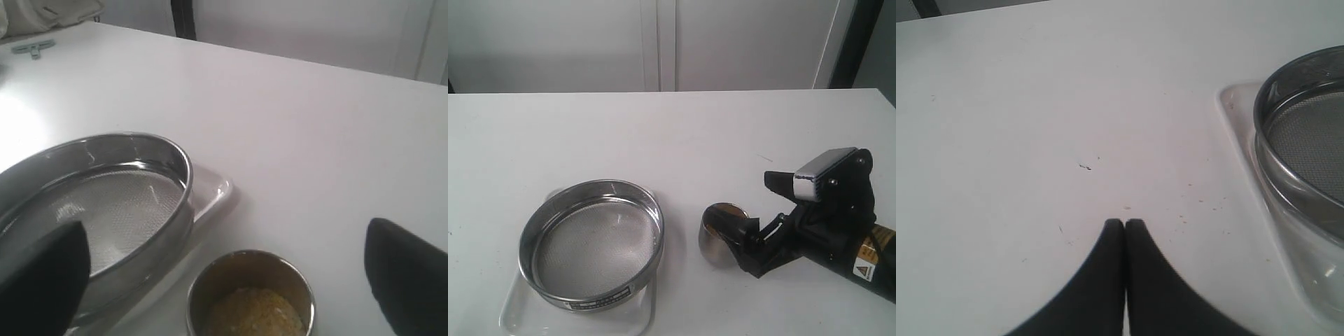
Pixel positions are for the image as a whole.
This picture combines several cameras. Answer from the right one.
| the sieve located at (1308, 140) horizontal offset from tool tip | 16.5 cm to the right |
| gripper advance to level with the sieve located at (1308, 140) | 18.9 cm |
